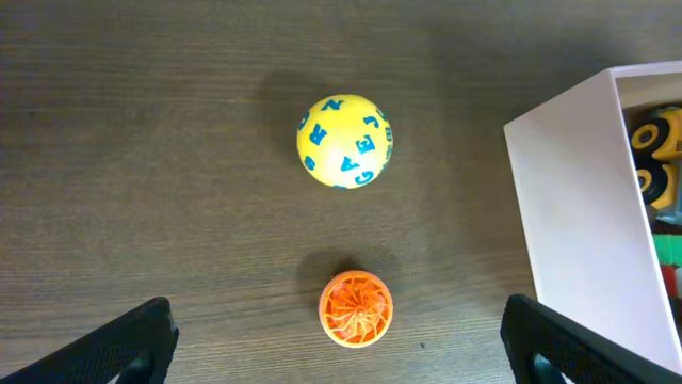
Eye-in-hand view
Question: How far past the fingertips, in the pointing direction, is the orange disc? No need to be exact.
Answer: Estimated 0.11 m.

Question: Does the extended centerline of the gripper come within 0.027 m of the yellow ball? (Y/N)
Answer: Y

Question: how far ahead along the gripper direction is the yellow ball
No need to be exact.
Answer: It's 0.14 m.

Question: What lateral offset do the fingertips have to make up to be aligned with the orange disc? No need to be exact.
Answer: Should be 0.01 m right.

